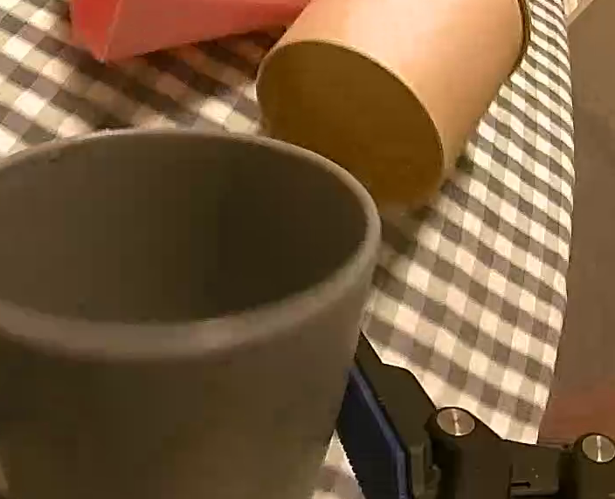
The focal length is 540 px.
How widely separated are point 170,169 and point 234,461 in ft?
0.19

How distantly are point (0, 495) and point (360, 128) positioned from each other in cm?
16.0

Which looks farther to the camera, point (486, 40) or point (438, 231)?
point (438, 231)

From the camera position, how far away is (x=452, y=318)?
0.21 m

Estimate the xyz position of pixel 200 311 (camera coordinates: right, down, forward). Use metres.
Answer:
(-0.025, 0.015, 0.125)

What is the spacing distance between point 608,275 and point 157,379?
1270 mm

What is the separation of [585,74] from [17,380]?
1491mm

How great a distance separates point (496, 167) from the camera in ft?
0.84

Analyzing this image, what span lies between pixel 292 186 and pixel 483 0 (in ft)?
0.40

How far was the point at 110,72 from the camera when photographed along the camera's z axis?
18.9 centimetres

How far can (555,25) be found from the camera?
0.34m

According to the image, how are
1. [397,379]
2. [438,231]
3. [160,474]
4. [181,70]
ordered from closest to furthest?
[160,474], [397,379], [181,70], [438,231]

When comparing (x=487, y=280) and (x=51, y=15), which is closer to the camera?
(x=51, y=15)

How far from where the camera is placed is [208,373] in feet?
0.21

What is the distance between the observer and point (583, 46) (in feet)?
3.89

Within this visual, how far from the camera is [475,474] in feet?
0.25

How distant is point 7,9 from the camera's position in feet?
0.59

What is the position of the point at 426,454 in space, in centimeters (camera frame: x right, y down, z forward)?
(2.1, 3.4, 8.3)

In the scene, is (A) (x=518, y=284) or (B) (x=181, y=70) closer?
(B) (x=181, y=70)

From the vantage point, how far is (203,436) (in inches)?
2.70

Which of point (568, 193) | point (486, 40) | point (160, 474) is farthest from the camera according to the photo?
point (568, 193)

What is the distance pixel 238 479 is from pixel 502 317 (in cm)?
17.6

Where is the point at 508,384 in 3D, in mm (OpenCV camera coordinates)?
(89, 59, 217)
